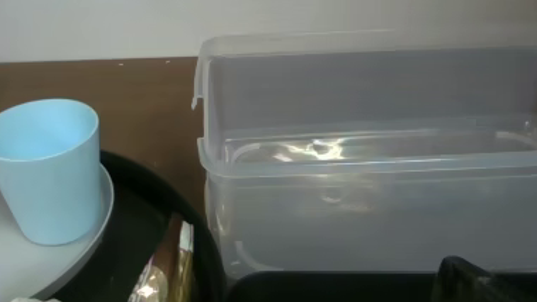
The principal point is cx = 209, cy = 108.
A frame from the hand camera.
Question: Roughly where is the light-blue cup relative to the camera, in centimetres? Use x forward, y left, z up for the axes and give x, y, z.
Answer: (33.0, 12.9, -2.2)

